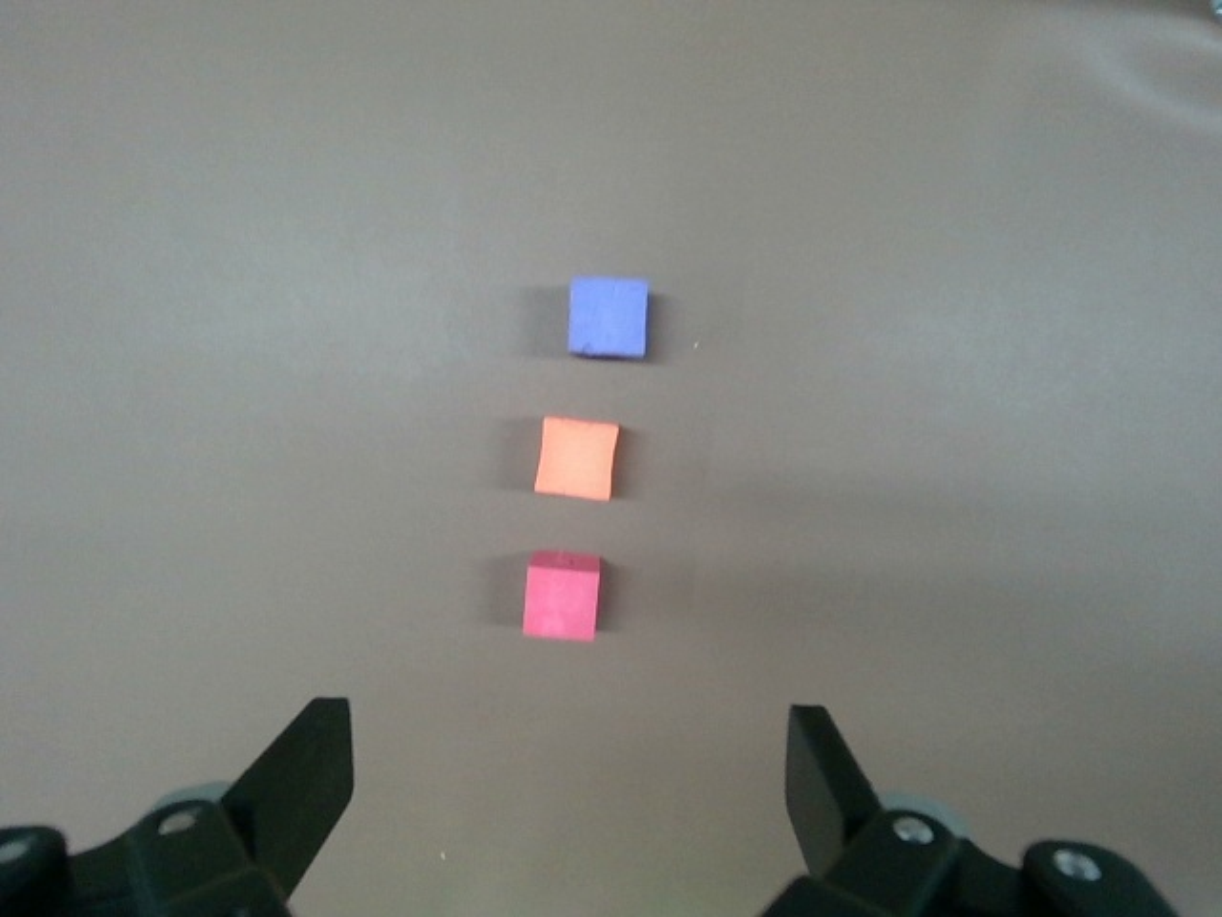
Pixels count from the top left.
The estimated width of the cube near (608, 306) is 6.1 cm.
From the viewpoint of this photo, the cube near (608, 306) is 59.2 cm away.
The width across the orange block works out to 5.7 cm.
